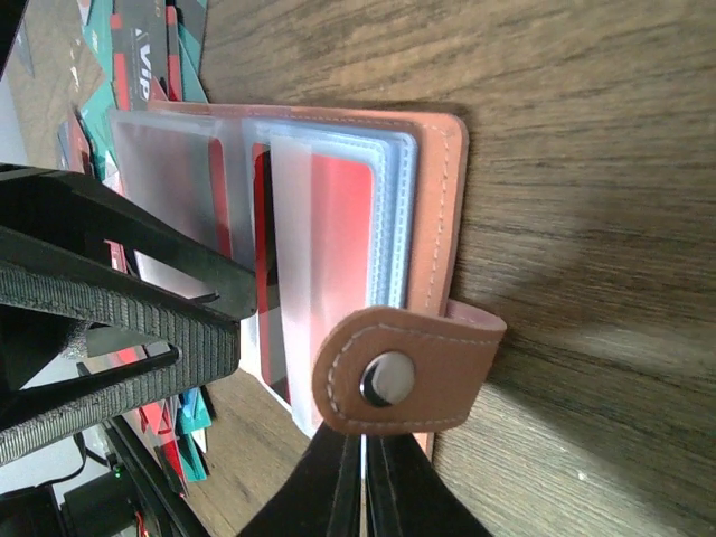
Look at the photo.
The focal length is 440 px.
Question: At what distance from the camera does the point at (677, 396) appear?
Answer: 7.0 cm

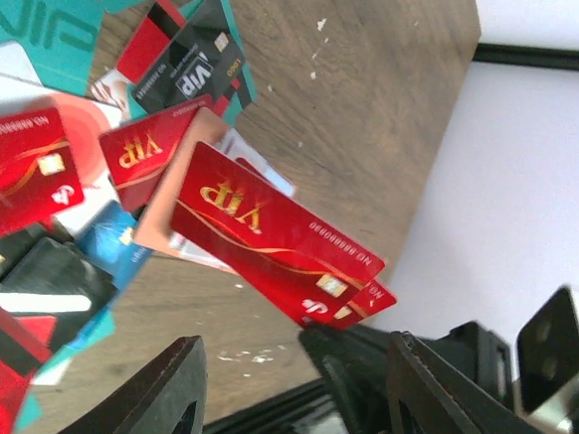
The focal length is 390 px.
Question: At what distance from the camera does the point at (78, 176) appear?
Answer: 21.1 cm

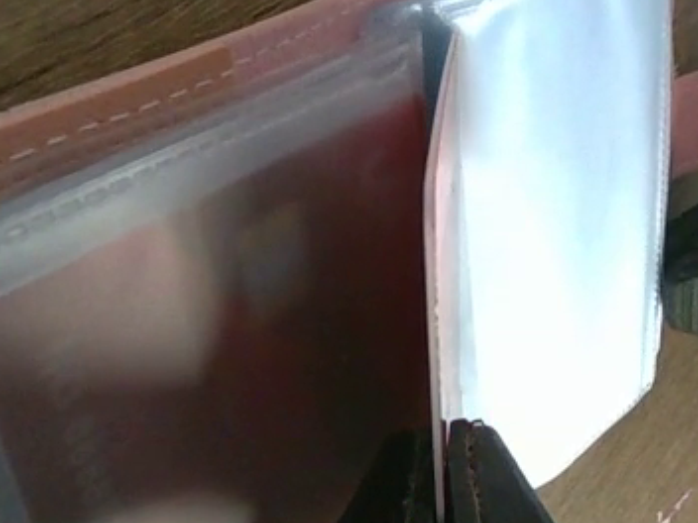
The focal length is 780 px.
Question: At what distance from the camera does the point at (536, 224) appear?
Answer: 12.1 cm

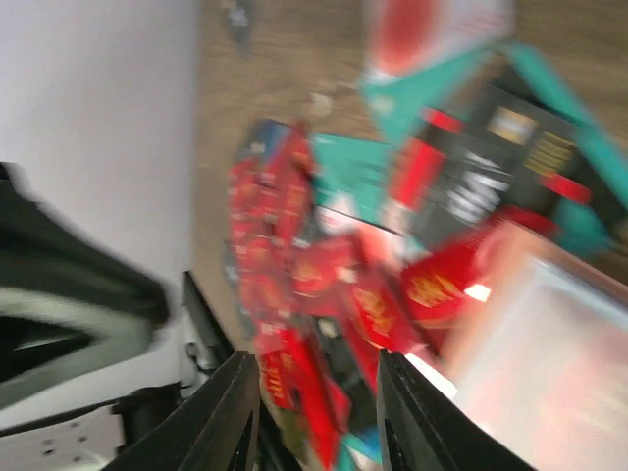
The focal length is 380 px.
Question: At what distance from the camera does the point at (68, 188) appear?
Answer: 58.5 cm

